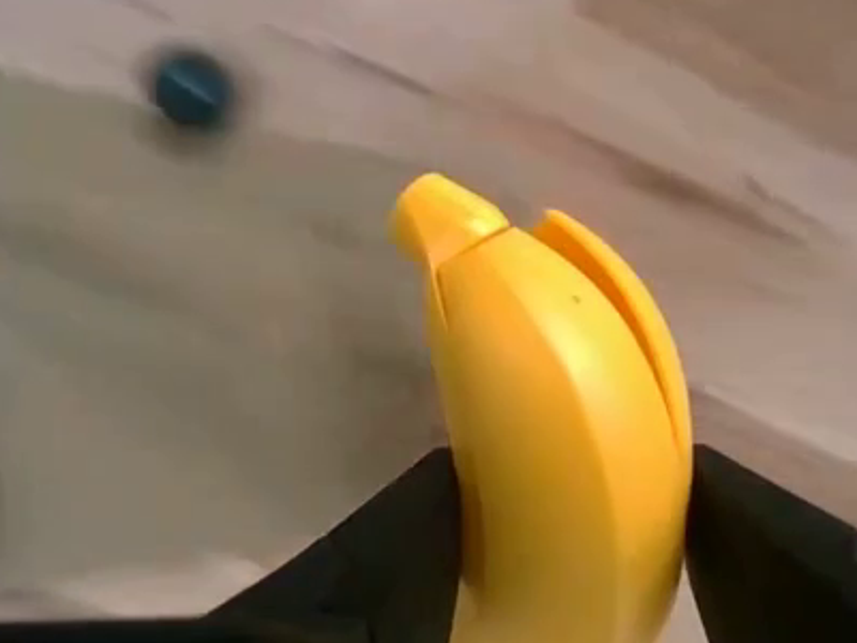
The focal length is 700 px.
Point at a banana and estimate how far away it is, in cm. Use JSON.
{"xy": [549, 335], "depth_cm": 8.4}
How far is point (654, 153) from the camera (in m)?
0.14
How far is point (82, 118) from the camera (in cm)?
13.4
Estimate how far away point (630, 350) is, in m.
0.09
